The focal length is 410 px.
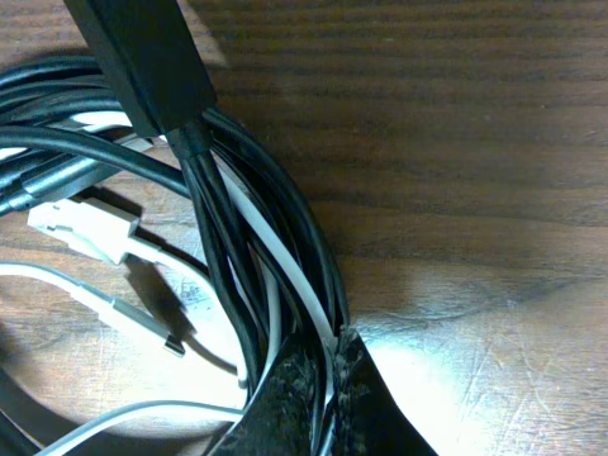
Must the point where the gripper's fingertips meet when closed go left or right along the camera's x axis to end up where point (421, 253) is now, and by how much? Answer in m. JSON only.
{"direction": "right", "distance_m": 0.028}

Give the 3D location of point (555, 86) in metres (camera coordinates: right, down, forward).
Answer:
(0.057, -0.032, 0.091)

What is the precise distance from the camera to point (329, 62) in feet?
0.316

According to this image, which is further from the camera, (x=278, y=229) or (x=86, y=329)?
(x=86, y=329)

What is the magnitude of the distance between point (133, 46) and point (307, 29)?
43 millimetres

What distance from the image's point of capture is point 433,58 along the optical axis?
0.306 ft

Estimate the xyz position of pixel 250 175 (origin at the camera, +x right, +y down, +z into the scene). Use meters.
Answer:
(-0.012, -0.012, 0.096)

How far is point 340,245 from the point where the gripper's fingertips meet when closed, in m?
0.033

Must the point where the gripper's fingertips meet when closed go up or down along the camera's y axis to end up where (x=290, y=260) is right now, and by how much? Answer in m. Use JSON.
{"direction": "up", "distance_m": 0.027}

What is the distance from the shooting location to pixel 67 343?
12.1 cm

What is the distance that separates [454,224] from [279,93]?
2.10 inches

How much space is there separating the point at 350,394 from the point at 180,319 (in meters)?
0.061

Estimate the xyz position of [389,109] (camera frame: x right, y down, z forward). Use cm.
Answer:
(2.0, -2.8, 9.7)

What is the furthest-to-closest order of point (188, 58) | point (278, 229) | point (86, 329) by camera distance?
point (86, 329) → point (278, 229) → point (188, 58)

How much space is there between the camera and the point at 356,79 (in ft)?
0.316

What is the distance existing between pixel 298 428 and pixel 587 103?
3.65 inches

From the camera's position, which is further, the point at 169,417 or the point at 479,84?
the point at 169,417

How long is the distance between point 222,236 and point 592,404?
0.105 metres

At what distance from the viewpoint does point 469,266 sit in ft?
0.336

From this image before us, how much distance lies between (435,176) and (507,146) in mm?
18

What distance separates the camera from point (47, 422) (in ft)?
0.417

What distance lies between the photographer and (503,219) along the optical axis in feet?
0.325

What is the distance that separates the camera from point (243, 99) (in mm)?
100

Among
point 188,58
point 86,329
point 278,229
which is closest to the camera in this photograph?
point 188,58

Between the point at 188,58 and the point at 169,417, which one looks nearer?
the point at 188,58

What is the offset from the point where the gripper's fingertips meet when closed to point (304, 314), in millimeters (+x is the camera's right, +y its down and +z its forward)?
(-1, -14, 1)

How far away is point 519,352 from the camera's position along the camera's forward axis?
0.346 feet
